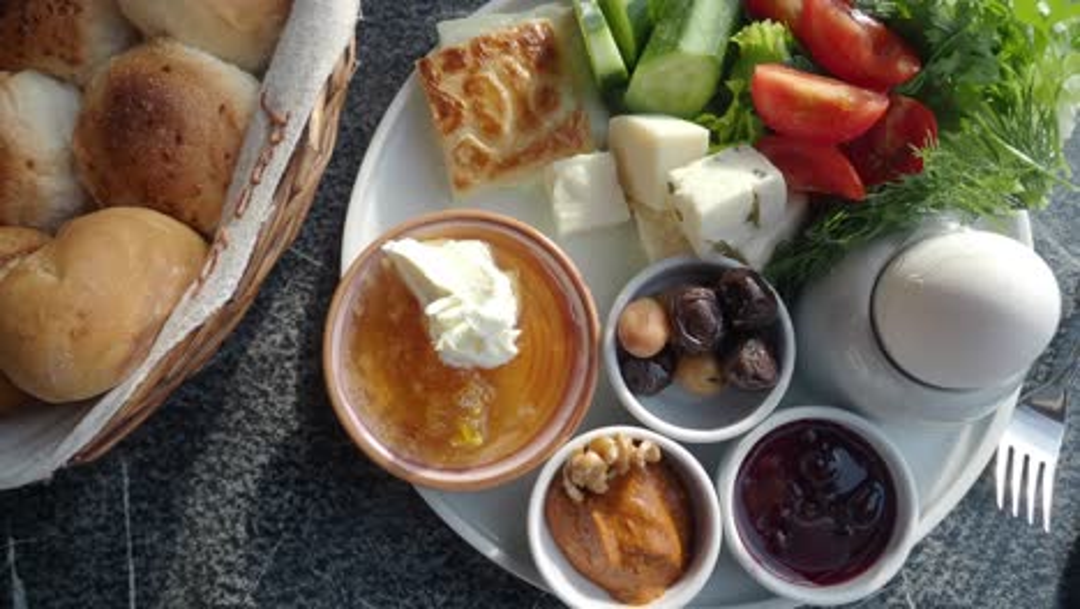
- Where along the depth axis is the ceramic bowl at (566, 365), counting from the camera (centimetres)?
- Close to 64.4 centimetres.
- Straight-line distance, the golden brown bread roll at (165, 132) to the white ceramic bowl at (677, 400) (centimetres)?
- About 20.9 centimetres apart.
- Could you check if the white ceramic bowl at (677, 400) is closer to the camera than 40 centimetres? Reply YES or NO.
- NO
